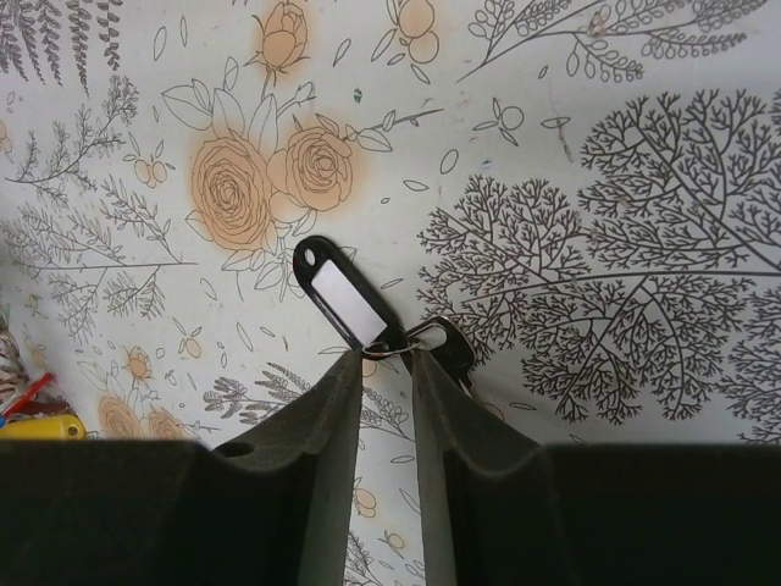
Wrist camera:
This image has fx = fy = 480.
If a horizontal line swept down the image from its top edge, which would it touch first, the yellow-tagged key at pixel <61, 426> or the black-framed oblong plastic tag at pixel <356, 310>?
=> The black-framed oblong plastic tag.
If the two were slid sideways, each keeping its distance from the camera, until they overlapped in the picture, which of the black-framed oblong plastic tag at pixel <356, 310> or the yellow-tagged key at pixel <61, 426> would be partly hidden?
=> The yellow-tagged key.
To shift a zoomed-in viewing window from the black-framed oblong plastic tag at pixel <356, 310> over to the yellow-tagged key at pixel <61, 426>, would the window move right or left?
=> Left.
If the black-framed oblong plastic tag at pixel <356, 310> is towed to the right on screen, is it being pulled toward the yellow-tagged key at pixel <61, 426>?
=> No.
